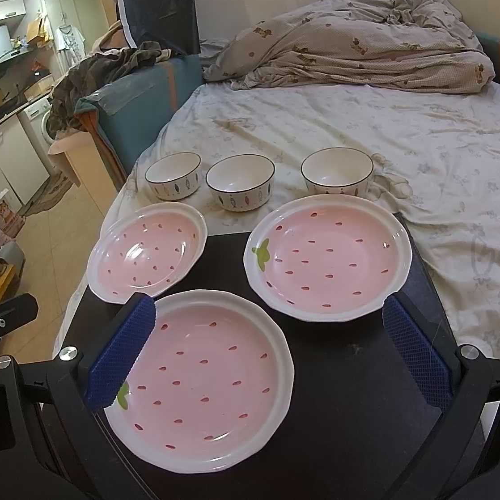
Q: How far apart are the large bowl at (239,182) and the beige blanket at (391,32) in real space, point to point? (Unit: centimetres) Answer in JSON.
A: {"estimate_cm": 91.2}
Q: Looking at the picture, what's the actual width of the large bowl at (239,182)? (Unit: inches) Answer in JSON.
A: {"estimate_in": 4.3}
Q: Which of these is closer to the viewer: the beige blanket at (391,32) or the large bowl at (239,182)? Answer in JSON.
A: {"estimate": "large bowl"}
